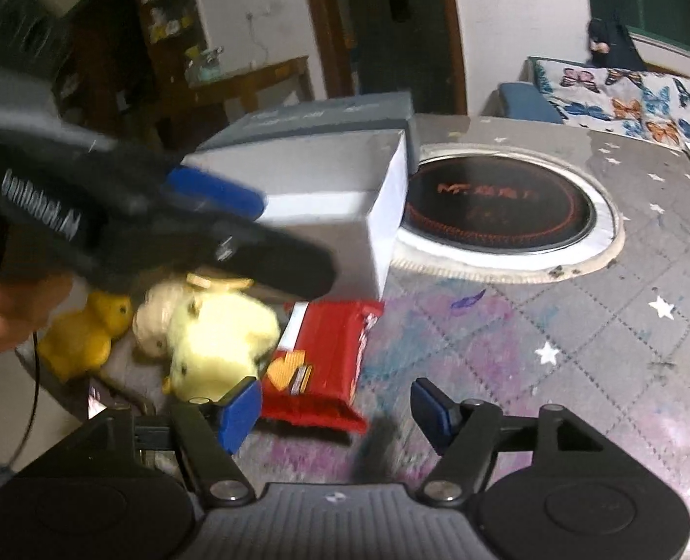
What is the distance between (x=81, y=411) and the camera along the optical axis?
20.5 centimetres

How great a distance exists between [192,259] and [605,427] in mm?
205

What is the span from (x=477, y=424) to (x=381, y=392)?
4.41 inches

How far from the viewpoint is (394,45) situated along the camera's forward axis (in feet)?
10.515

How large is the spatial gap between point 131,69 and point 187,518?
434.6cm

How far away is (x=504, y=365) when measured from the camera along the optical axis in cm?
19.1

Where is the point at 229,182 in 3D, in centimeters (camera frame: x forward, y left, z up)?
(18.9, 6.3, 5.4)

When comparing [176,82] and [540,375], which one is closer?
[540,375]

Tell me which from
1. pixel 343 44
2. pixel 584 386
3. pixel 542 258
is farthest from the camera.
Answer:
pixel 343 44

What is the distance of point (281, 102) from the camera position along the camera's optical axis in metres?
2.240

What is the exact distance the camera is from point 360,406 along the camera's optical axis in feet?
0.611

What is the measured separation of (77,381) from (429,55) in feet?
12.485

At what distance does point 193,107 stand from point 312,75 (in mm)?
853

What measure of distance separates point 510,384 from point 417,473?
7.2cm

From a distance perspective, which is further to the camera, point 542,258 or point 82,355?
point 542,258

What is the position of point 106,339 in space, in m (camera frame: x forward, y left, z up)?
(0.241, 0.188, -0.046)

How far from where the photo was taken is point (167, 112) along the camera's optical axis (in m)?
1.642

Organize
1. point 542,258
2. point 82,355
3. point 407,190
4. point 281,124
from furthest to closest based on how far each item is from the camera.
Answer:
point 281,124, point 407,190, point 542,258, point 82,355

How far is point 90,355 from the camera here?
22.3 centimetres

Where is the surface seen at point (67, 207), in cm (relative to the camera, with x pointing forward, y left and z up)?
(7.0, 6.8, 1.9)

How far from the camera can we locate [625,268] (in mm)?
234

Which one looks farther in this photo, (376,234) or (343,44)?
(343,44)

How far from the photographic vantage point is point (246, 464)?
16.6 cm
